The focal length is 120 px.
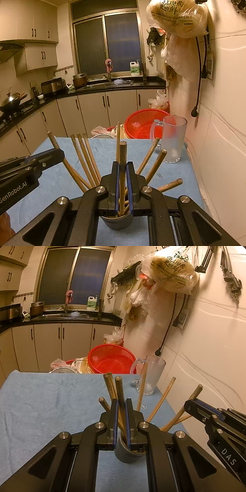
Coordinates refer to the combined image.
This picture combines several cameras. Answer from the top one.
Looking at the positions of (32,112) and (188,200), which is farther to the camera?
(32,112)

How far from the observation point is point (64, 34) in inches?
60.23

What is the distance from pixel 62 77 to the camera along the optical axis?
6.189 ft

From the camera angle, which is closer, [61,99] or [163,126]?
[163,126]

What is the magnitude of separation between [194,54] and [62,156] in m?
0.604

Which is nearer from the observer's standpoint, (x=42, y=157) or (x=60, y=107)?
(x=42, y=157)

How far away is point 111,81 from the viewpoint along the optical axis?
68.86 inches

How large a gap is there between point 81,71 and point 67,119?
0.900 meters

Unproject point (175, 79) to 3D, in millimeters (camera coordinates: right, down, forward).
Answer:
(419, -354, 874)

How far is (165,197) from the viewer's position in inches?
2.78

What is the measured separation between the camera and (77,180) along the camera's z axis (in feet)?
0.569

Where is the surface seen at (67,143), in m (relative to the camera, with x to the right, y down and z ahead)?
(-0.268, 0.097, 0.542)

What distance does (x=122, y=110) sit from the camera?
147.5 centimetres

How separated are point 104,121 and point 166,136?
1274mm

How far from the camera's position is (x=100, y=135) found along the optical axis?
914mm

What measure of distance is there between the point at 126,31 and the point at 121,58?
0.484 meters

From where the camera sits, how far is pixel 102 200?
0.228 ft

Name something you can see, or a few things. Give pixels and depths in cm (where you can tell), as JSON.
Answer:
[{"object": "grey cup", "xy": [117, 223], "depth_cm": 17.7}, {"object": "blue towel", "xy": [175, 175], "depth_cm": 34.0}, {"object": "red basket", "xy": [141, 125], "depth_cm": 93.2}, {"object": "frosted glass mug", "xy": [173, 141]}]
